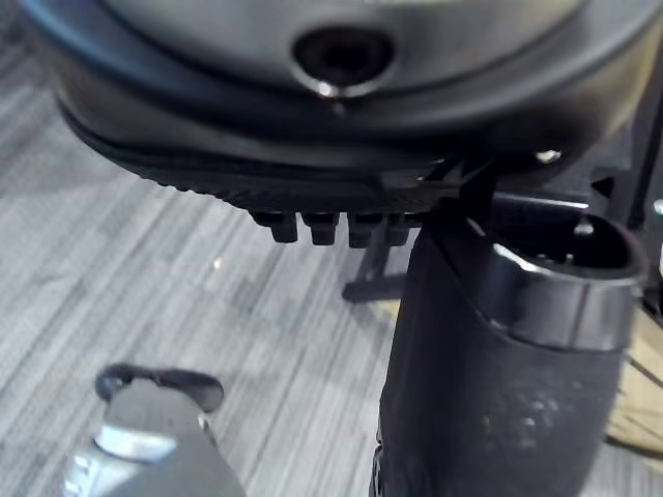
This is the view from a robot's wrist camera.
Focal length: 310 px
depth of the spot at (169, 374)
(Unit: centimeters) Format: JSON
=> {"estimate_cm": 54.5}
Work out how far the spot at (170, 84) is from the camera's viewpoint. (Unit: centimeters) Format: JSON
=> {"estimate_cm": 4.2}
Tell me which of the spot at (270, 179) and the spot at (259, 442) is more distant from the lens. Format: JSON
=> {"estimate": "spot at (259, 442)"}
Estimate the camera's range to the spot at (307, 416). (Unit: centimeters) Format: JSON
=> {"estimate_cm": 66.6}
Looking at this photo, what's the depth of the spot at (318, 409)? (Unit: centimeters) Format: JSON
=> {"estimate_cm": 68.1}
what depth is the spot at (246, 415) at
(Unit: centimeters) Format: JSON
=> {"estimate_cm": 61.0}
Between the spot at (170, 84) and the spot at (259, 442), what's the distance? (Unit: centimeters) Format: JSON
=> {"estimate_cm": 70.0}
